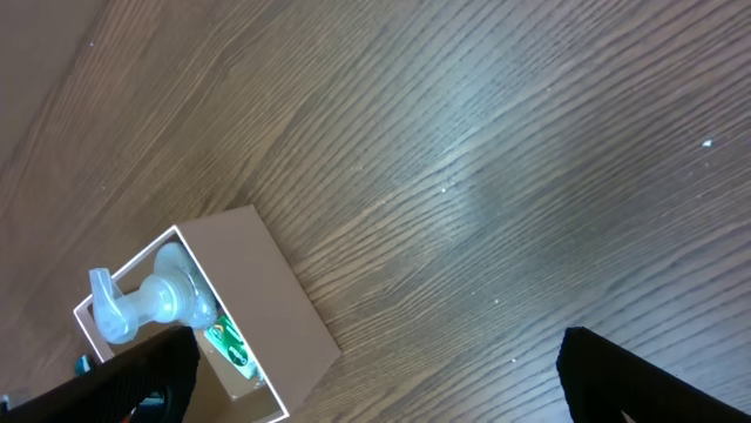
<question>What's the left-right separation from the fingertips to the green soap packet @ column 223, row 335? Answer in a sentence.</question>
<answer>Relative to the jaws, the side-to-side position of the green soap packet @ column 223, row 335 is 0.168m left.</answer>
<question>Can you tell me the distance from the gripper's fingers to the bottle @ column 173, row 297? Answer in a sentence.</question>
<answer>Measured at the fingertips, my distance to the bottle @ column 173, row 297 is 0.272m.</answer>
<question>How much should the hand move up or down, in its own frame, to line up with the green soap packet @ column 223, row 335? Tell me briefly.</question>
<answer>Move the gripper 0.233m down.</answer>
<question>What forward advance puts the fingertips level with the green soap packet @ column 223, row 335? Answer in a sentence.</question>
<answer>Depth-wise, along the approach, the green soap packet @ column 223, row 335 lies in front of the fingers by 0.256m.</answer>
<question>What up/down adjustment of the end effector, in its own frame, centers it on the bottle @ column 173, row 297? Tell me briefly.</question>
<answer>It's 0.123m down.</answer>
